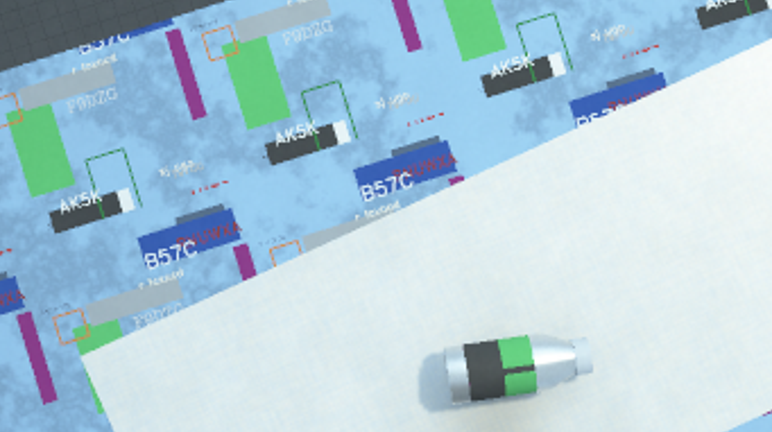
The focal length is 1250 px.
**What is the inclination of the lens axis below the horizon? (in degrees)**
88

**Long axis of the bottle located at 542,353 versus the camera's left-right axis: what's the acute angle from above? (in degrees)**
8

